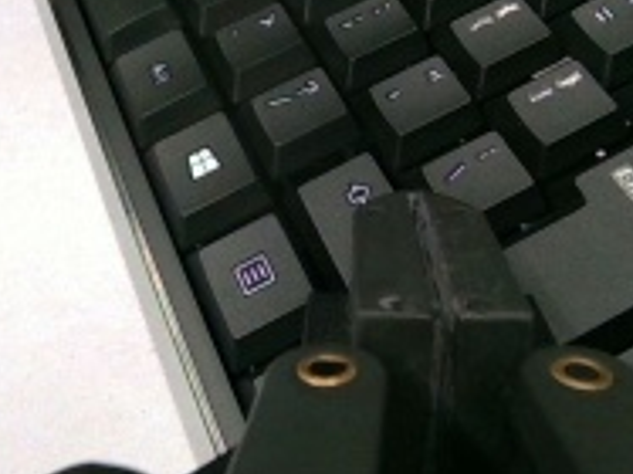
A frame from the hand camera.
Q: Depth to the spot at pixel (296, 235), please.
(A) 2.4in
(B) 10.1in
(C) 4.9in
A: (C)
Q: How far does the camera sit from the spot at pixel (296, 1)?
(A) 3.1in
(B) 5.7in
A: (B)
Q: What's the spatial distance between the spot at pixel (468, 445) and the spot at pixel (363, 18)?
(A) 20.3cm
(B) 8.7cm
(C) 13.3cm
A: (B)
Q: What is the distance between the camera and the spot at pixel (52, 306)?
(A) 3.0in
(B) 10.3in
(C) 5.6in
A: (C)
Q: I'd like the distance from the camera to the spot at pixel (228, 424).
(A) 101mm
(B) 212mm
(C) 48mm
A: (A)
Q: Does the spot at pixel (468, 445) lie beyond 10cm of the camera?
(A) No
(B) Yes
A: (A)
